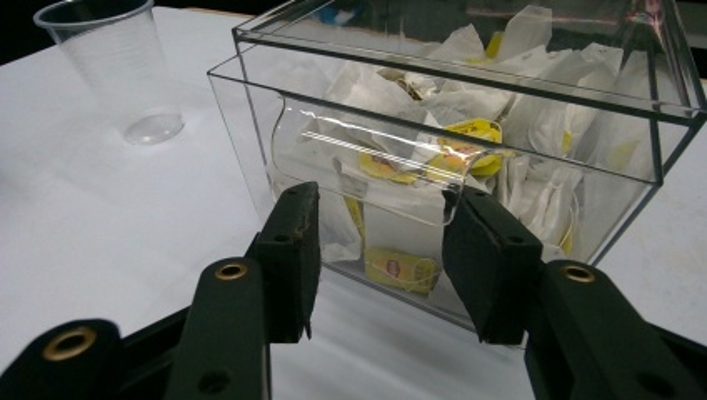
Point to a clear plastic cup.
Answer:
(112, 65)

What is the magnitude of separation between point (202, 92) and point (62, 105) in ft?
0.43

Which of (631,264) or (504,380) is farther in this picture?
(631,264)

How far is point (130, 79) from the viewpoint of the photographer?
0.805 feet

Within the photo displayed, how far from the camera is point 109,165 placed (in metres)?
0.27

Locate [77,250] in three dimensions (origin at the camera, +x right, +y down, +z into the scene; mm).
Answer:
(-162, 30, 212)

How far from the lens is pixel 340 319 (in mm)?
175

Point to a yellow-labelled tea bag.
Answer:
(401, 272)

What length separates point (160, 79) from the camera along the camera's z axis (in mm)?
263

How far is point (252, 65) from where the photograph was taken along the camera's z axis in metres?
0.15

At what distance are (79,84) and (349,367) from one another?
1.302ft

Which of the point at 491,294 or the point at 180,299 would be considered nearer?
the point at 491,294

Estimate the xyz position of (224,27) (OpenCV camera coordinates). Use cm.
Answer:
(-16.7, -22.4, 46.8)

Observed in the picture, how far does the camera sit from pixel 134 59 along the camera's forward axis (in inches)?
9.47

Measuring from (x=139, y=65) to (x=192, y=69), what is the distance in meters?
0.15

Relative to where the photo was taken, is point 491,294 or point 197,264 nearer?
point 491,294

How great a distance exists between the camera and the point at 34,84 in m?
0.37

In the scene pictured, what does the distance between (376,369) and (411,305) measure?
3.4cm

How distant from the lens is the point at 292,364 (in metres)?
0.16
